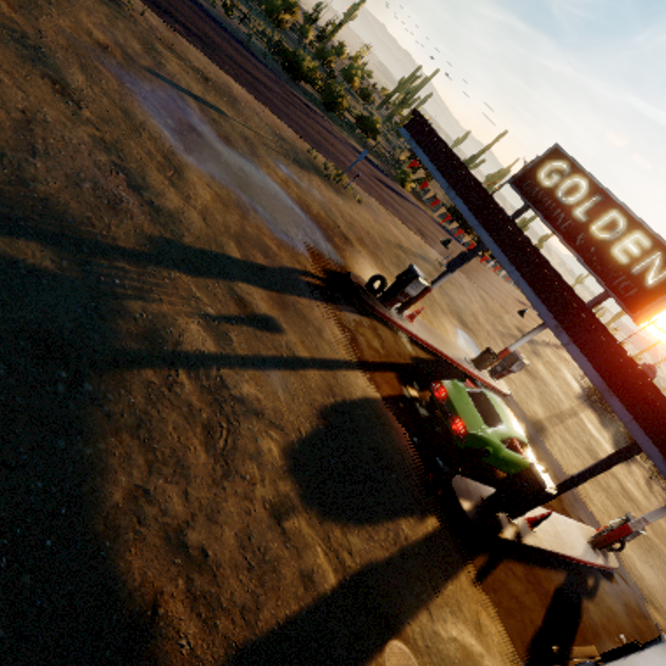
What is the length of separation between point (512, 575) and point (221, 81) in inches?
739

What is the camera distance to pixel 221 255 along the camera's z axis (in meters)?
11.9

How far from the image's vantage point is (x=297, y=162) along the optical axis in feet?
72.2

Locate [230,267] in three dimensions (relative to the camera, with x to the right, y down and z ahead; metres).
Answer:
(-2.23, -1.43, 11.81)

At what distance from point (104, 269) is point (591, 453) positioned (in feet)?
97.6

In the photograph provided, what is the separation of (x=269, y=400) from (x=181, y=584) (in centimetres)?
408

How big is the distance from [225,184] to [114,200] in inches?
206

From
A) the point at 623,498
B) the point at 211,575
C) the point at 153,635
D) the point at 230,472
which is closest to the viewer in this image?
the point at 153,635

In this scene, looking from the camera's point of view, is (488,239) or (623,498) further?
(623,498)

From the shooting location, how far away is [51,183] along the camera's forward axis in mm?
8751

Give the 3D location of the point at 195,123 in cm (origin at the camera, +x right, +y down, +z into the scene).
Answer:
(-407, -617, 1593)

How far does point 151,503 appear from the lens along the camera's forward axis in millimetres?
6496

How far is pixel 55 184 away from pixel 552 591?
14502 millimetres

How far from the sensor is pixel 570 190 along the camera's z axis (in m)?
15.0

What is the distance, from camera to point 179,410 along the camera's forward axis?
7.83 metres

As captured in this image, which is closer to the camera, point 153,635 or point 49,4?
point 153,635

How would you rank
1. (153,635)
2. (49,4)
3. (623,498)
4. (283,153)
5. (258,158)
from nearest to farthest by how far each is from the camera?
(153,635) < (49,4) < (258,158) < (283,153) < (623,498)

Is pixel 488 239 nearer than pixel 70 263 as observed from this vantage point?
No

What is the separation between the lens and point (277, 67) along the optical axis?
33523 millimetres

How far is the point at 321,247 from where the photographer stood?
17935 mm

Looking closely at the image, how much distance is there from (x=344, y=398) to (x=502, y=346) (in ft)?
69.3

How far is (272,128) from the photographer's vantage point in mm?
22241

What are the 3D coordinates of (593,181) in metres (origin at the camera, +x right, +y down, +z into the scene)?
(6.47, -3.85, 14.72)
